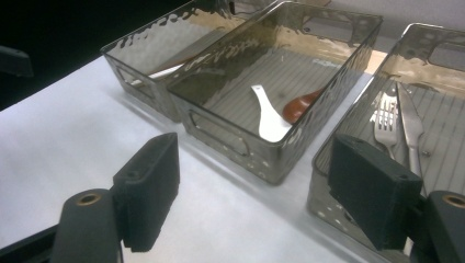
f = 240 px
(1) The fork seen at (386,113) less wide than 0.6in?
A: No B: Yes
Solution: A: No
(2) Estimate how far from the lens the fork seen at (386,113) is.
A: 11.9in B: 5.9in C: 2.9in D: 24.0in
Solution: A: 11.9in
